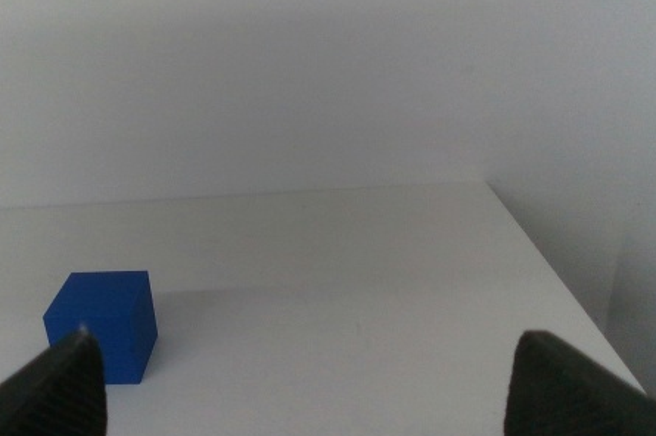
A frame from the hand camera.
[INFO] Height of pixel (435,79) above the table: 10.7 centimetres
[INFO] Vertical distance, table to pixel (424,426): 0.0 centimetres
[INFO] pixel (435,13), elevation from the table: 16.8 centimetres
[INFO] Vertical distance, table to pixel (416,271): 0.0 centimetres
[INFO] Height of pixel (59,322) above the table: 4.4 centimetres
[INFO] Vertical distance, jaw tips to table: 19.0 centimetres
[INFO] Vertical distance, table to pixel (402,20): 16.2 centimetres
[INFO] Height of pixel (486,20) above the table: 15.9 centimetres
